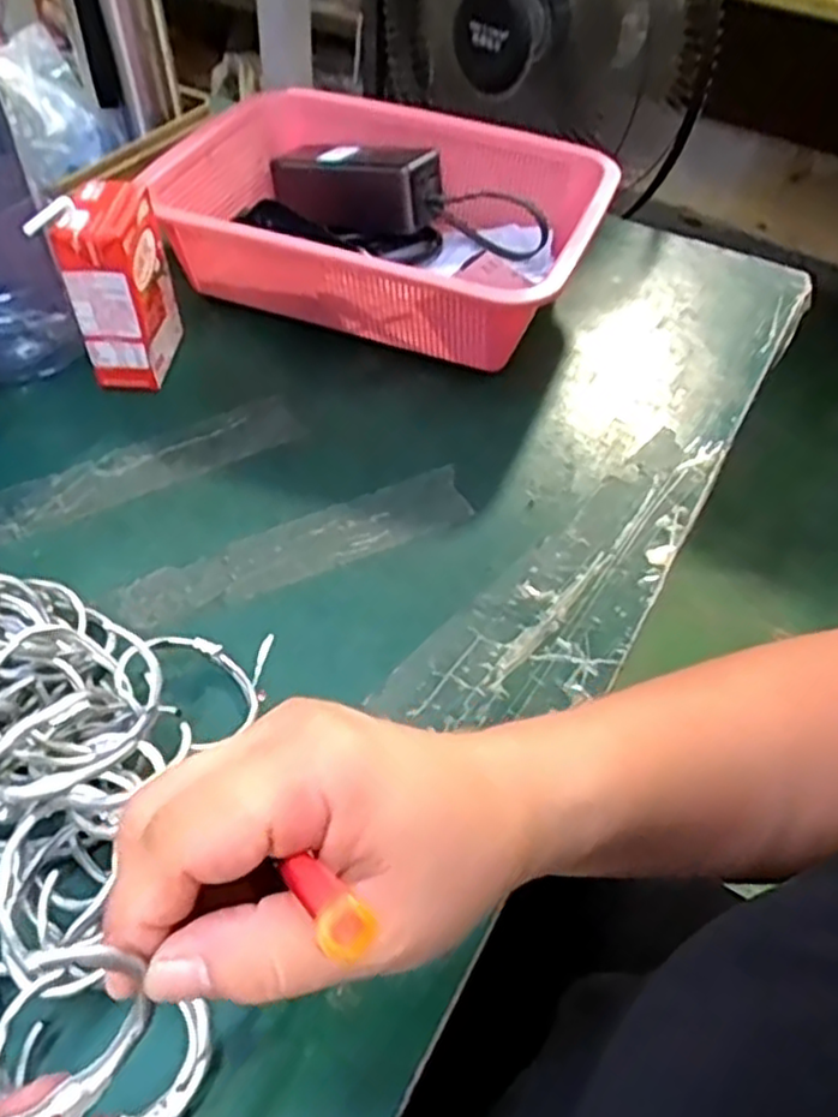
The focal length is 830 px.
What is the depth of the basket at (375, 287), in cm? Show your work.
Endpoints: (149, 165), (568, 281)
Physical size ≈ 31.5 cm
Size in the image = sqrt((568 - 149)^2 + (281 - 165)^2) = 435 px
Depth = focal length * physical size / size in the image = 830 * 31.5 / 435 = 60.1 cm
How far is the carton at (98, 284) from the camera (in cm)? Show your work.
Endpoints: (62, 195), (158, 390)
Physical size ≈ 13.6 cm
Size in the image = sqrt((158 - 62)^2 + (390 - 195)^2) = 217 px
Depth = focal length * physical size / size in the image = 830 * 13.6 / 217 = 52.0 cm
